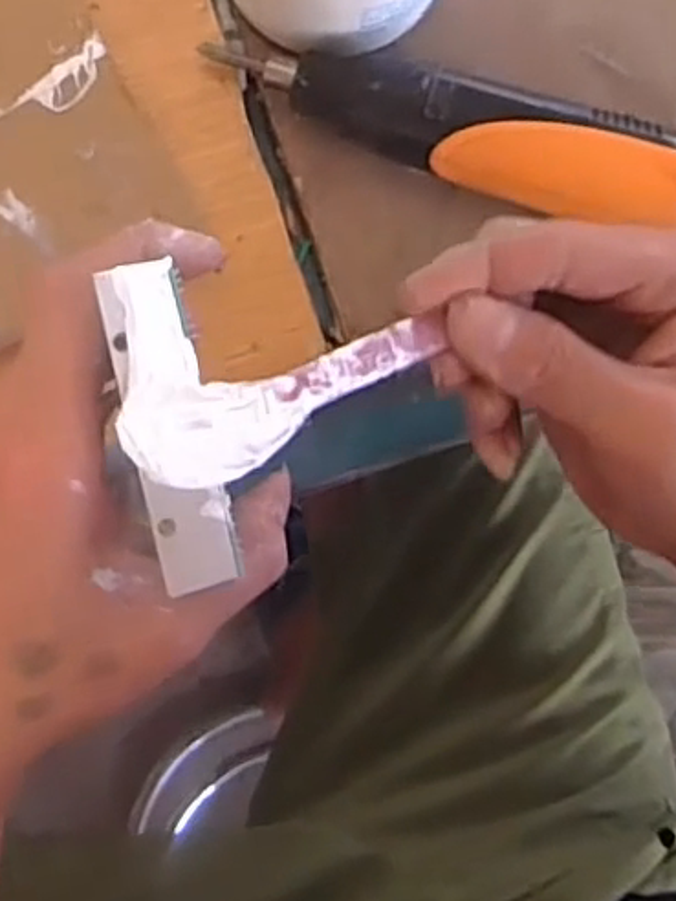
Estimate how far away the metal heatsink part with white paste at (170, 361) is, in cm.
25.2
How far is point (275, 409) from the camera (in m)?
0.26
